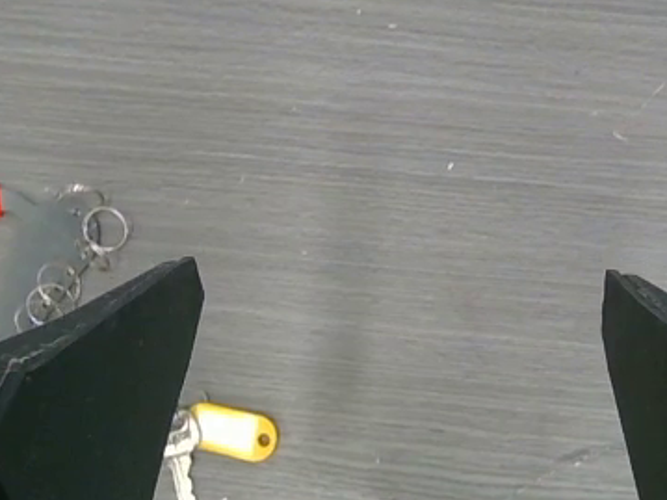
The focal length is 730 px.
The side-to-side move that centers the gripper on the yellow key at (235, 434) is 8.2 cm left.
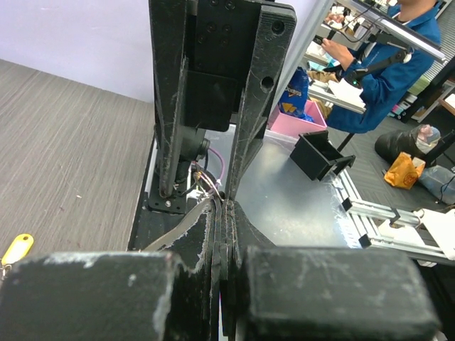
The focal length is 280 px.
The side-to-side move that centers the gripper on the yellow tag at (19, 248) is 27.8 cm left.
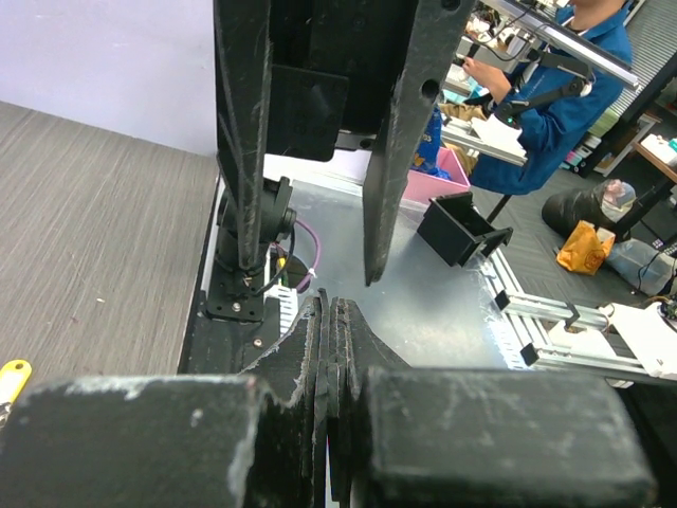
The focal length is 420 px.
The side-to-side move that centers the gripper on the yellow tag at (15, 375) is 28.8 cm left.
